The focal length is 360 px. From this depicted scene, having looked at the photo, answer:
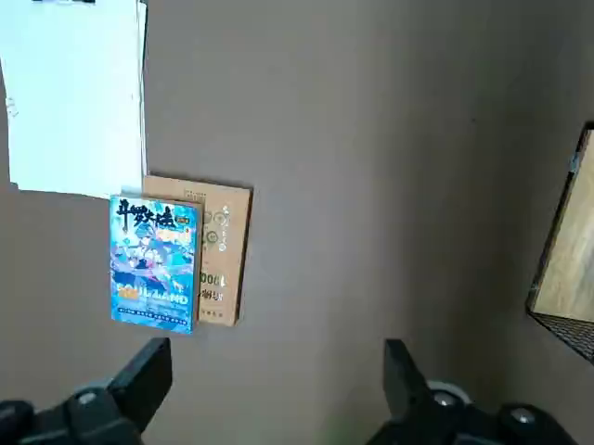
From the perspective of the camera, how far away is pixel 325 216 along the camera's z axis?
0.570m

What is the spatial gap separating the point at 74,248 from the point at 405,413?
0.658 meters

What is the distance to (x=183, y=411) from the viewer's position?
66.5 cm

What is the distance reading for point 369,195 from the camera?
1.829 feet

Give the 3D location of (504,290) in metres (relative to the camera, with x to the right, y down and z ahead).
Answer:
(0.331, 0.101, 0.574)

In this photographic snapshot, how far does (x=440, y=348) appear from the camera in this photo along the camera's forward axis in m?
0.602

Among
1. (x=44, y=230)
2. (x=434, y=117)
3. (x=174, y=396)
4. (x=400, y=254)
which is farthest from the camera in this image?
(x=174, y=396)

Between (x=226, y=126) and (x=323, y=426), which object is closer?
(x=226, y=126)

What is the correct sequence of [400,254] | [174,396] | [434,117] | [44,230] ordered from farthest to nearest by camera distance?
[174,396]
[44,230]
[400,254]
[434,117]

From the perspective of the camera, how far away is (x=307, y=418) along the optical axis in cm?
64.8

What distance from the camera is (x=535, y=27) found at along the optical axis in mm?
492

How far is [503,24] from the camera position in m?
0.494

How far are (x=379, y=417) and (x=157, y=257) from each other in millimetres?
474

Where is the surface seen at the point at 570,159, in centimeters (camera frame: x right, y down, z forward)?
(40.0, -10.0, 52.6)

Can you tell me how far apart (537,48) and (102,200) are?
2.283ft

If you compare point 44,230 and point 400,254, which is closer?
point 400,254

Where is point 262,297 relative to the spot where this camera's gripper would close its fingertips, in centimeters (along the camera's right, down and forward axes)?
(-5.3, 6.6, 45.0)

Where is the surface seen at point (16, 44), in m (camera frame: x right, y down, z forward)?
(-0.432, -0.282, 0.549)

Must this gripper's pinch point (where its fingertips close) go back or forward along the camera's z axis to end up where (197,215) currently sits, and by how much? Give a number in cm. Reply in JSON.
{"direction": "forward", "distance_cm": 38.5}

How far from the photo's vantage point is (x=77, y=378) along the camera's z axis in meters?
0.668

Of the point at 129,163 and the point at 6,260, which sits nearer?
the point at 129,163

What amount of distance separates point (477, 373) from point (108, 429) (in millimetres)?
664

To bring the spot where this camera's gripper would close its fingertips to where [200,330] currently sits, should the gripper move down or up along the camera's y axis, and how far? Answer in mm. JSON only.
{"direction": "down", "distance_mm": 130}

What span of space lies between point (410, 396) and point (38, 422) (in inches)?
4.04

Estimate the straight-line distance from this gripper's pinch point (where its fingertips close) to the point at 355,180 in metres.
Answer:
0.428

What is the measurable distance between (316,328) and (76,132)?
1.655 ft

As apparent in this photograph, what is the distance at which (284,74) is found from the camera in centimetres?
52.9
